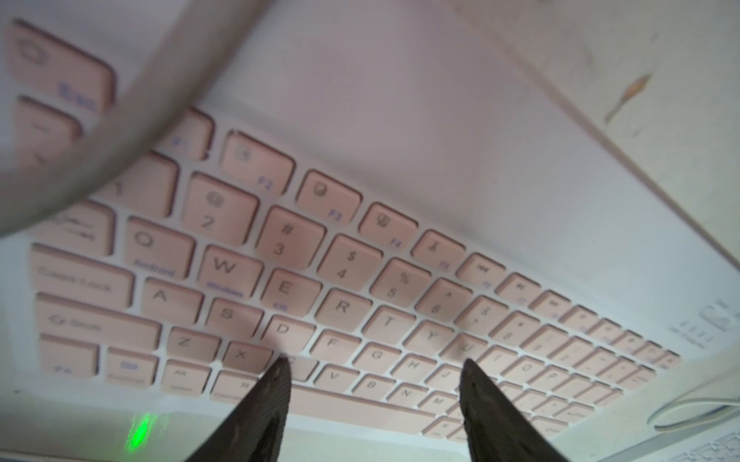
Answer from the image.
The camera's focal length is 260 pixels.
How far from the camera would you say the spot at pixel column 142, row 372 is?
The spot at pixel column 142, row 372 lies at roughly 9 centimetres from the camera.
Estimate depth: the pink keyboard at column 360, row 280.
The distance from the camera to the pink keyboard at column 360, row 280 is 8 centimetres.
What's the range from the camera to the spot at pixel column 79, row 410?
From the look of it, the spot at pixel column 79, row 410 is 10 centimetres from the camera.
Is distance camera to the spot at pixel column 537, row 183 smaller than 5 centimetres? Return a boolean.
false
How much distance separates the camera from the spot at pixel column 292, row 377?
From the look of it, the spot at pixel column 292, row 377 is 10 centimetres from the camera.
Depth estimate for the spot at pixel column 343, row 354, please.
The camera is separated from the spot at pixel column 343, row 354 by 9 centimetres.
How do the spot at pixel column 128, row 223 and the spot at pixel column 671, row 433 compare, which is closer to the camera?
From the camera's viewpoint, the closer of the spot at pixel column 128, row 223 and the spot at pixel column 671, row 433 is the spot at pixel column 128, row 223.
